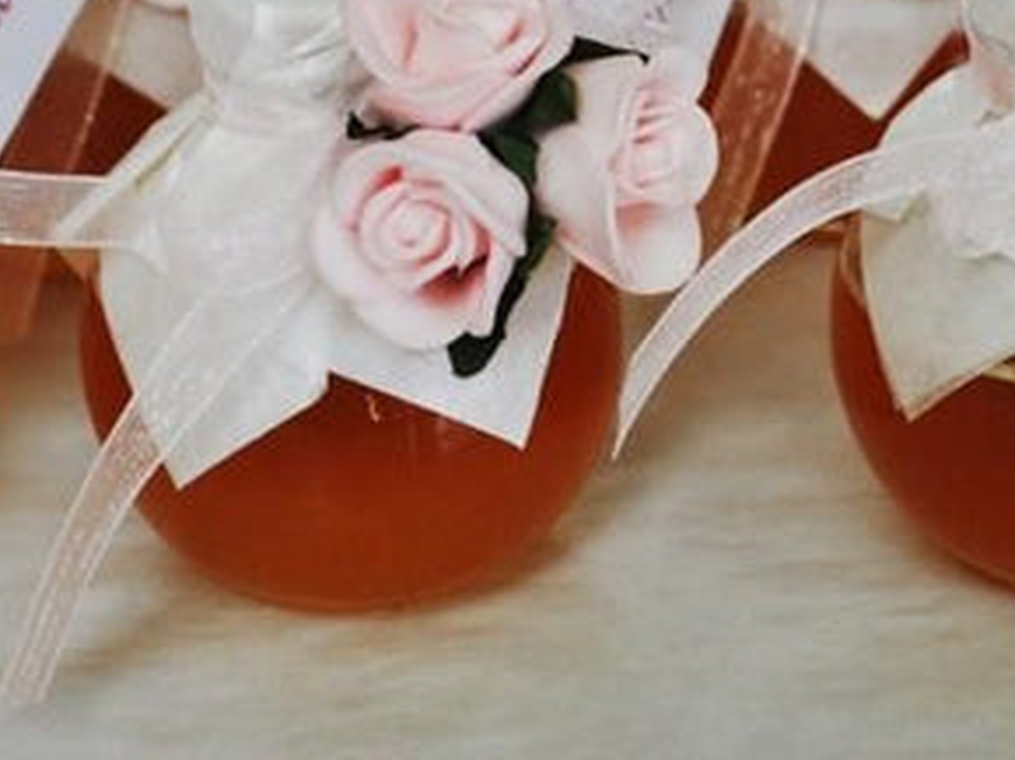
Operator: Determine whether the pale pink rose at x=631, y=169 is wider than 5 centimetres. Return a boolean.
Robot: False
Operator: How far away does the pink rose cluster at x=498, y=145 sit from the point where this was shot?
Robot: Approx. 41.4 centimetres.
